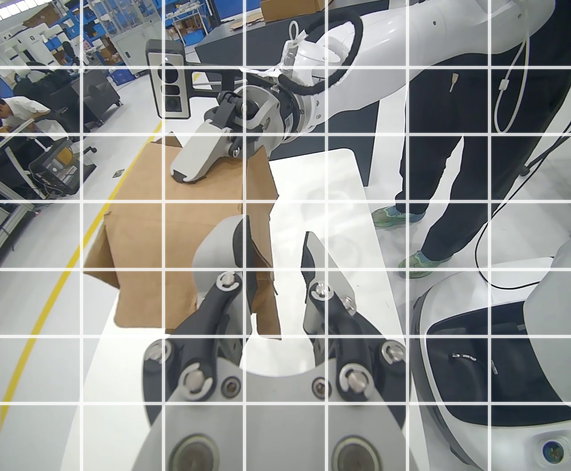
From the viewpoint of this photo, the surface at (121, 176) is 215.2 cm away.
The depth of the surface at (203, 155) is 16.8 cm.
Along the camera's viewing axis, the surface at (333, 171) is 53.9 cm out.
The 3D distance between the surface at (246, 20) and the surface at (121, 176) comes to 200.4 cm.
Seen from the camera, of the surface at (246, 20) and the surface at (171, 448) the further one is the surface at (246, 20).
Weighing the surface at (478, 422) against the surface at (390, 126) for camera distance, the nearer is the surface at (478, 422).
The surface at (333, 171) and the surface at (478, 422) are 75.1 cm apart.
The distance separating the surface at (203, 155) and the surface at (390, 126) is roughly 194.5 cm.
